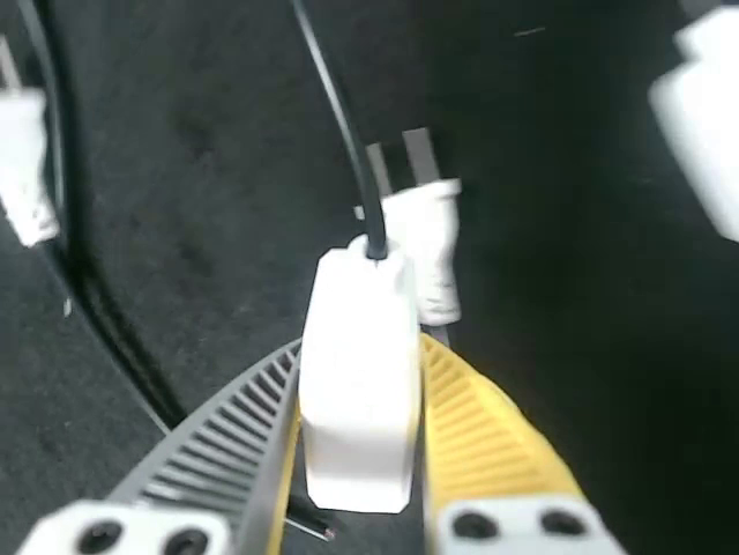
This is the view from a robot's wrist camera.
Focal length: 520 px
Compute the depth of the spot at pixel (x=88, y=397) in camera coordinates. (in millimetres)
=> 168 millimetres
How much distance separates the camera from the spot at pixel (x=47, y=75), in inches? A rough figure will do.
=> 6 inches
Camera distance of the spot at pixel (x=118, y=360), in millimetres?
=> 161 millimetres
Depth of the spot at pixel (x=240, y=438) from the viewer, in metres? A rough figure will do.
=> 0.09 metres
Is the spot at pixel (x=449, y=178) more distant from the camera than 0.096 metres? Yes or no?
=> Yes
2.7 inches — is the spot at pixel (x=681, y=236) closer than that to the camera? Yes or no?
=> No
